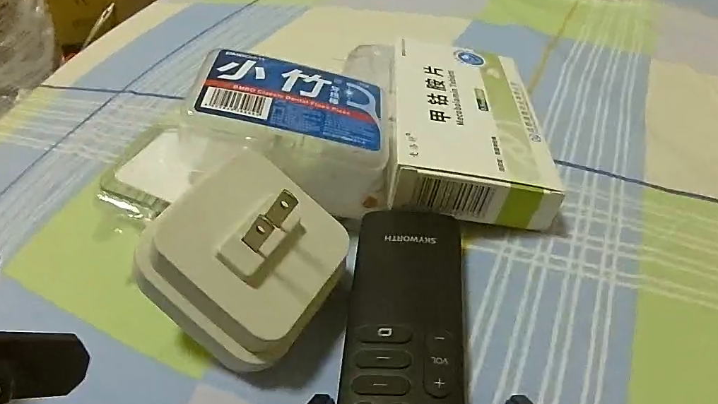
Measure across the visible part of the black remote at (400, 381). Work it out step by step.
True size ≈ 3.5 cm
Opposite edges: (341, 378), (464, 386)
Apparent size = sqrt((464 - 341)^2 + (386 - 378)^2) = 123 px
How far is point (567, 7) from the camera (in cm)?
41.5
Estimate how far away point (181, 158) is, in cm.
20.0
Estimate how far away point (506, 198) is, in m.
0.21
